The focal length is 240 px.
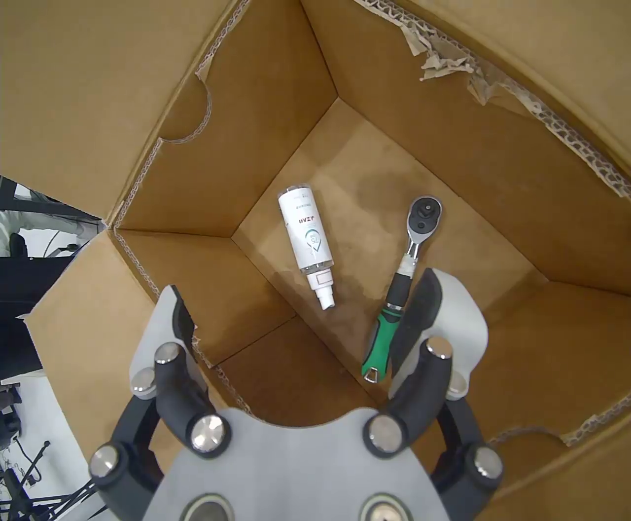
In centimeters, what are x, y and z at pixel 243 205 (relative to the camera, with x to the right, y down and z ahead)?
(-8.0, -6.9, 29.4)

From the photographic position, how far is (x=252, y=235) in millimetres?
316

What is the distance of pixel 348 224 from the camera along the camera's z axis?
26.9 cm

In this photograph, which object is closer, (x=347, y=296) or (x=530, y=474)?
(x=530, y=474)

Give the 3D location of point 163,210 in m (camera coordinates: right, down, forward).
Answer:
(-0.134, -0.048, 0.217)

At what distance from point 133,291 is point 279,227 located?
170 millimetres

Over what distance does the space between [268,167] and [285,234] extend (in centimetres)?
8.1

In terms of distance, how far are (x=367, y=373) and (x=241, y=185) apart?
0.245m

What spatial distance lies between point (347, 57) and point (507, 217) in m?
0.173

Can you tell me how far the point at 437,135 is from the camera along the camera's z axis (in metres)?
0.161

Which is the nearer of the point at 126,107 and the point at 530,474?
the point at 530,474

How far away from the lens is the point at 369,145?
25.1cm

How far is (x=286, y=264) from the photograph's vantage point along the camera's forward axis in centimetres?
30.2

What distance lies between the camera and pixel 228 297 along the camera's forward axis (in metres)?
0.231

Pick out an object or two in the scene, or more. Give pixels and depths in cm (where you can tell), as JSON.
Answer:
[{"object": "box", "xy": [207, 163], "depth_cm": 20.8}, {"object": "white spray bottle", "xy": [308, 241], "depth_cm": 24.8}, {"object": "ratchet wrench", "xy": [405, 290]}]

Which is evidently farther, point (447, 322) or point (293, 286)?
point (293, 286)

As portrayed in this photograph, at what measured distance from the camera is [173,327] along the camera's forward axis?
0.294 feet

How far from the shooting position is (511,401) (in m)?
0.141
